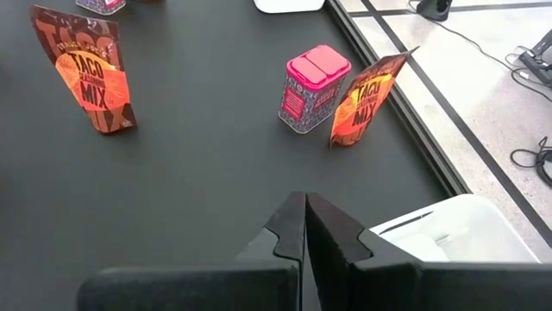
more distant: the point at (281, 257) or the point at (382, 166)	point at (382, 166)
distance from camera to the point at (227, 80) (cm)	38.4
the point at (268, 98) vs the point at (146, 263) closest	point at (146, 263)
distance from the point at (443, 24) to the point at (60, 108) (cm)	257.1
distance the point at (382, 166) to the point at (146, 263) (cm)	27.4
